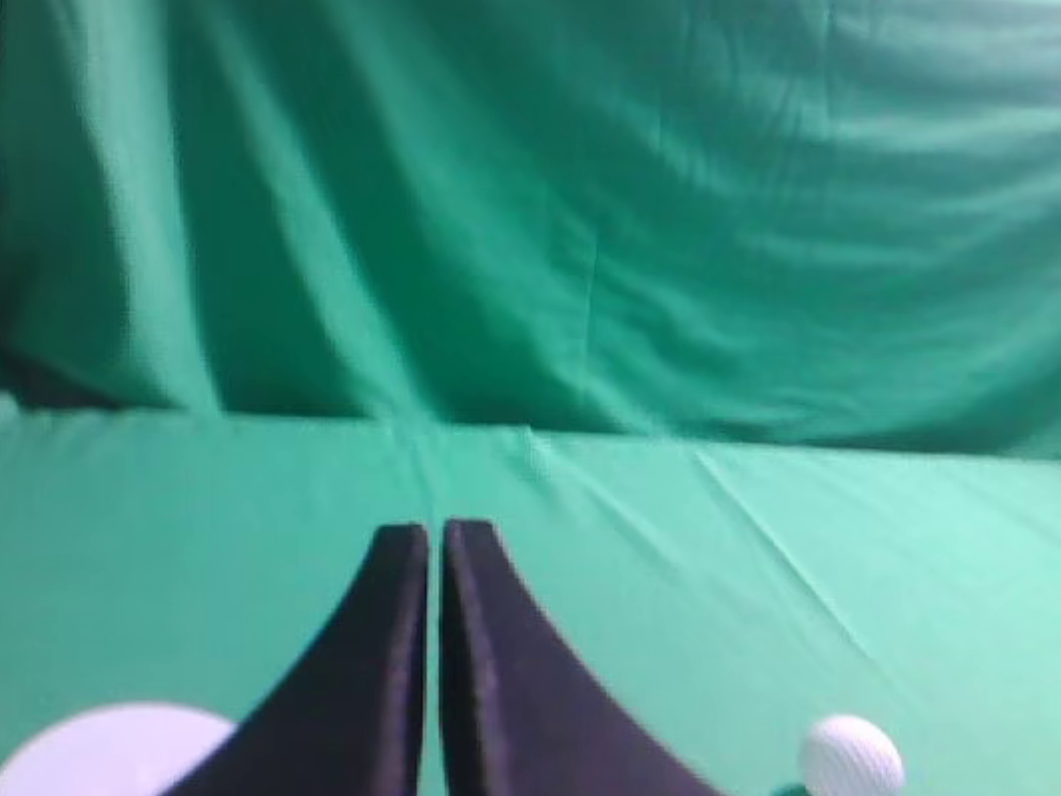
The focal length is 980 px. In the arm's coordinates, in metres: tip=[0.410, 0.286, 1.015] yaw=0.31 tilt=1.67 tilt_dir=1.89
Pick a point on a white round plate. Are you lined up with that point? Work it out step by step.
White round plate: at (96, 781)
Going straight down, the gripper lands: below the picture
Gap right in the picture ≈ -0.104 m
Gap up in the picture ≈ 0.209 m
Picture right, in the arm's axes = (cos(yaw), sin(yaw)) = (cos(0.31), sin(0.31)) = (0.952, 0.305)
Picture up, in the arm's axes = (-sin(yaw), cos(yaw)) = (-0.305, 0.952)
Move = gap right · picture right + gap up · picture up = -0.104 · (0.952, 0.305) + 0.209 · (-0.305, 0.952) = (-0.163, 0.167) m
New position = tip + move = (0.410, 0.286) + (-0.163, 0.167) = (0.247, 0.453) m
Distance to move = √((-0.163)² + 0.167²) = 0.233 m
Lined up (within 0.02 m)? 0.233 ≥ 0.02, so no
